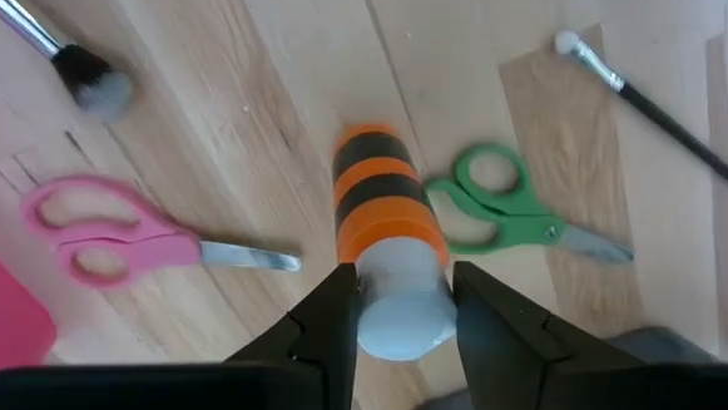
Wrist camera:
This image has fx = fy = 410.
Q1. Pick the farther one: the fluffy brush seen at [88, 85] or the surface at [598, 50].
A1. surface at [598, 50]

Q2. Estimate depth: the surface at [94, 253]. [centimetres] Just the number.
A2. 19.7

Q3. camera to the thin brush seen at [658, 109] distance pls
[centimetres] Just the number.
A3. 18.4

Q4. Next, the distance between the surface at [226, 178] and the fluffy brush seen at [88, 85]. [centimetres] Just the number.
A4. 6.2

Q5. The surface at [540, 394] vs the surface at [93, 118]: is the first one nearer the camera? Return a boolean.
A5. true

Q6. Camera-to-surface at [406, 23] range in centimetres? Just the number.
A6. 16.7

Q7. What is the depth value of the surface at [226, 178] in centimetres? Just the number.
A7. 18.8

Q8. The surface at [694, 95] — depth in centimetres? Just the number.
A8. 18.6

